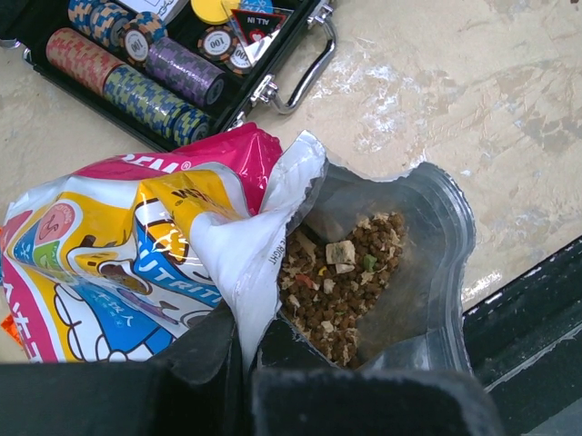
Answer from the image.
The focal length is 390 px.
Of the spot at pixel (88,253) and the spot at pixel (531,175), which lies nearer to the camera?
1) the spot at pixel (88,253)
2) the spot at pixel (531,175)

1

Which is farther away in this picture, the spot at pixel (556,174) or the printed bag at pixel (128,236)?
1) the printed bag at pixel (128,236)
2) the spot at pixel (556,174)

2

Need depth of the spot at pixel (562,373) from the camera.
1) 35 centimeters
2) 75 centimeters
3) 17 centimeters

1

